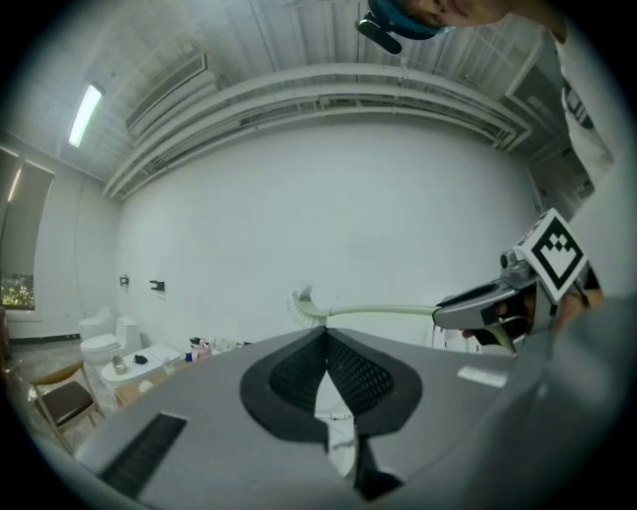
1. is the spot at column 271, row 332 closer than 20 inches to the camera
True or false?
false
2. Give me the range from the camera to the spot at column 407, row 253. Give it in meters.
0.907
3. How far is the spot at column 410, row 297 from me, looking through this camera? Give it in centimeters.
86.8
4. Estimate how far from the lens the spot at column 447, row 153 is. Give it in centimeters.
96.0
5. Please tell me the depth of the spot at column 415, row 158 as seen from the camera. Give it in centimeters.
98.4
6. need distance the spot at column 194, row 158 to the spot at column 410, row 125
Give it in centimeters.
237.2
